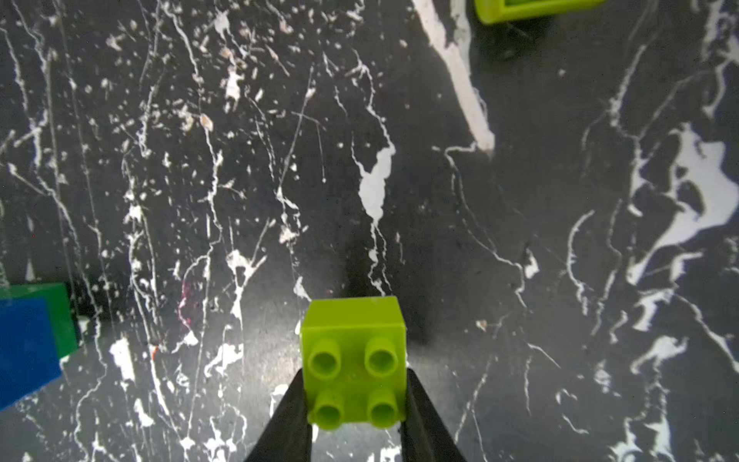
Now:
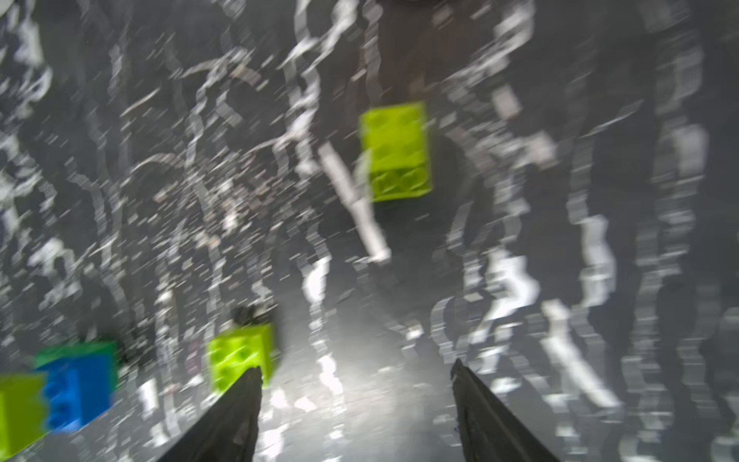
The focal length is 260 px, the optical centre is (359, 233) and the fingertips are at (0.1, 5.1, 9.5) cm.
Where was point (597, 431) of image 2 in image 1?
out of view
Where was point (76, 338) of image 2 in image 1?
[5, 281]
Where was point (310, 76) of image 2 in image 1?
out of view
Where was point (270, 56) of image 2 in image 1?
out of view
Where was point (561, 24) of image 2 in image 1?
out of view
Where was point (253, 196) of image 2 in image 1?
[264, 45]
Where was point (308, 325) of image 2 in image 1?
[357, 258]
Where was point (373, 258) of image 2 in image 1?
[469, 147]
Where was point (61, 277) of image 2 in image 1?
out of view
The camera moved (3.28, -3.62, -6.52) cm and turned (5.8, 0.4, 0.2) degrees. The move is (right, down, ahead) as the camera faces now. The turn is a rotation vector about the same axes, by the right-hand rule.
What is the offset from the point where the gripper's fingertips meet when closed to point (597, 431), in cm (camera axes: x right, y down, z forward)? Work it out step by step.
In image 1: out of view, so can't triangulate
Depth ≈ 16.7 cm
Right of the camera ≈ 15.4 cm
Down from the camera ≈ 11.9 cm
Offset = (right, down, depth) − fingertips = (15.4, 11.9, 16.7) − (0.1, 5.1, 9.5) = (15.3, 6.8, 7.2) cm
Between the fingers? no
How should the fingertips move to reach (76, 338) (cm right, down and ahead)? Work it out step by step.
In image 1: (5, 281)
Lens distortion: small
Without the rotation = (5, 281) rotated by (-5.8, -0.4, -0.2) degrees = (-9, 311)
Disparity in x = -9 − 76 = -85 px
Pixels from centre = -9 − 359 = -368 px
Depth = (focal length × move right − pixels from centre × move ahead) ÷ disparity = (260 × 3.28 − (-368) × (-6.52)) ÷ (-85) = (852.8 − 2399.36) ÷ (-85) = -1546.56 ÷ (-85) = 18.2 cm
Right of the camera ≈ -19.9 cm
Down from the camera ≈ 6.8 cm
Offset = (right, down, depth) − fingertips = (-19.9, 6.8, 18.2) − (0.1, 5.1, 9.5) = (-20.0, 1.7, 8.7) cm
Between the fingers? no
